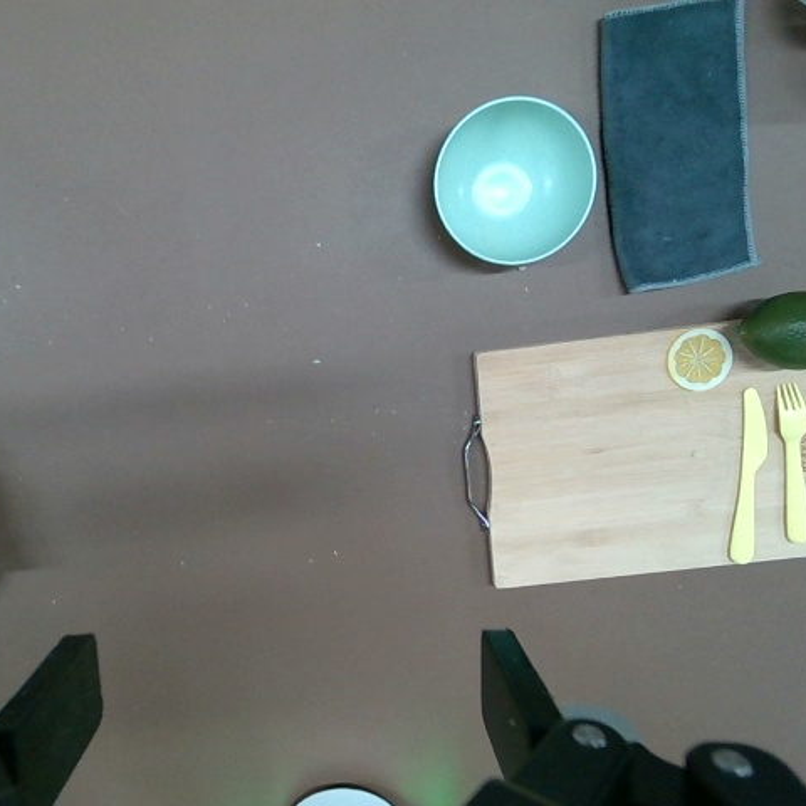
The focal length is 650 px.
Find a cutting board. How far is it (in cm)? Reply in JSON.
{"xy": [612, 462], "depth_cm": 61.9}
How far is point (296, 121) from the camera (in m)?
0.573
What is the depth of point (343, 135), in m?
0.574
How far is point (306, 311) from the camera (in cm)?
60.5
